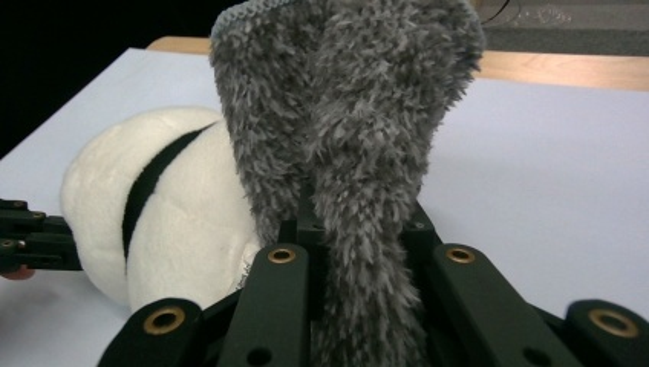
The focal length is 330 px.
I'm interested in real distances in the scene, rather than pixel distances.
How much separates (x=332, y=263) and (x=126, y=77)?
21.07 inches

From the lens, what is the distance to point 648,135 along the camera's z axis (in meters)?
0.235

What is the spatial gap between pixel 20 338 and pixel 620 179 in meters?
0.466

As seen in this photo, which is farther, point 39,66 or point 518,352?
point 39,66

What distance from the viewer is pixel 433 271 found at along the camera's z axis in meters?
0.070

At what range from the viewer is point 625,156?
0.753ft

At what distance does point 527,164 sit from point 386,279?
0.227 meters

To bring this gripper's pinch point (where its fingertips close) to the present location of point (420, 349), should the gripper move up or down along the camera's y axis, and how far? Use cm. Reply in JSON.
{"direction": "down", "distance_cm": 2.7}

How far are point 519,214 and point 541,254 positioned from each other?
0.029 meters

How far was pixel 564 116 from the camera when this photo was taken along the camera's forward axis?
10.29 inches

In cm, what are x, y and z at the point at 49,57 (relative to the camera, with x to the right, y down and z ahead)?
(-48.8, -22.5, 58.9)

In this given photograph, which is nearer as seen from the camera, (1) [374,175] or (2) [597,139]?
(1) [374,175]

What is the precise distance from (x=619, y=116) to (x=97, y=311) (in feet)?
1.422

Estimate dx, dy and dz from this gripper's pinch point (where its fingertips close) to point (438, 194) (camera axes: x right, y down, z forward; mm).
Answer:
(77, 2, 137)

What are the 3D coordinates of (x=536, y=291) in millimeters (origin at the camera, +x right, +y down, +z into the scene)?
(127, 65, 198)

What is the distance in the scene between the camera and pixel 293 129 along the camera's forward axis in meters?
0.100

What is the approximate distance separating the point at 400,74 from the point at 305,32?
0.109ft

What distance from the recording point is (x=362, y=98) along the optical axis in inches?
3.26

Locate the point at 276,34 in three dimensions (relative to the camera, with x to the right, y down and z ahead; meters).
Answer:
(-0.014, -0.043, 0.097)

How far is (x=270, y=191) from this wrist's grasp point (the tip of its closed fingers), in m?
0.028

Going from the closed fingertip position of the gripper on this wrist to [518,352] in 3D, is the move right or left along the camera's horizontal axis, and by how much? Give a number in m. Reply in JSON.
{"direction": "right", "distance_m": 0.019}

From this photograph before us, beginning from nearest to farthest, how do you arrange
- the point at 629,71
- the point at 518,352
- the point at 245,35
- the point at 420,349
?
the point at 518,352 → the point at 420,349 → the point at 245,35 → the point at 629,71

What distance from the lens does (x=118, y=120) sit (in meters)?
0.425

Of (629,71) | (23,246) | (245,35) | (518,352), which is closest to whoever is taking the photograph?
(518,352)

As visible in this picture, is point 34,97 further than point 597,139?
Yes

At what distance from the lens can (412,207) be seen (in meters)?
0.082

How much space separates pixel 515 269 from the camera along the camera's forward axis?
0.679ft
